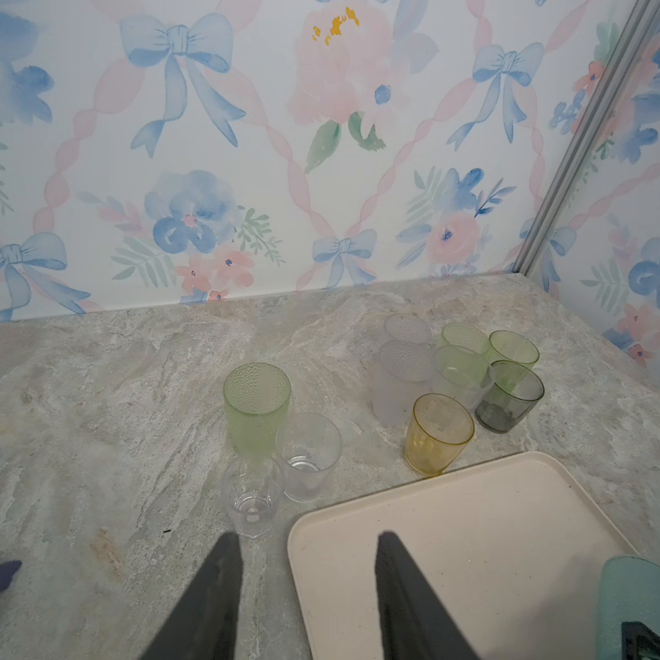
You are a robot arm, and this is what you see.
Right now, the tray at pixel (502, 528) is 43.6 cm from the gripper tips.
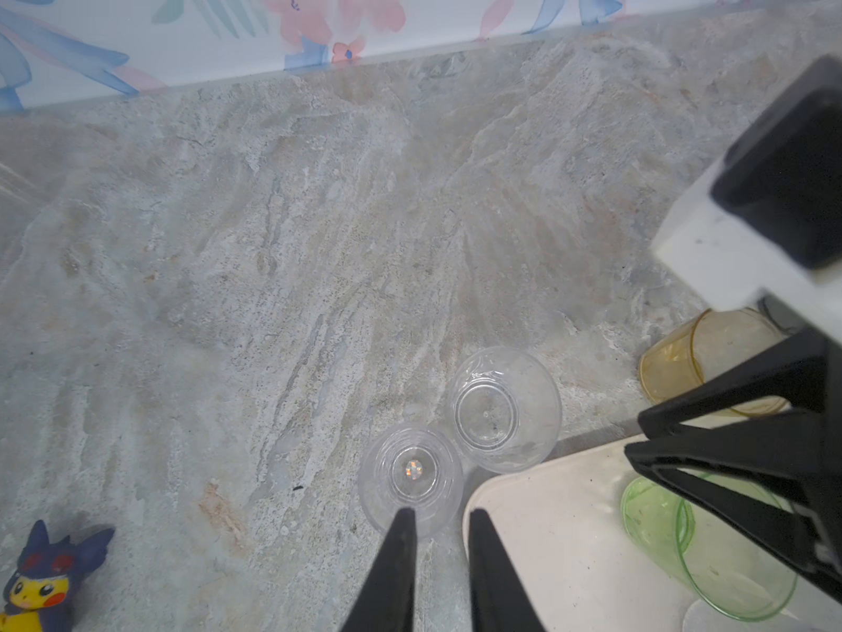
Right now, the dark blue figurine is 30.7 cm from the gripper tips.
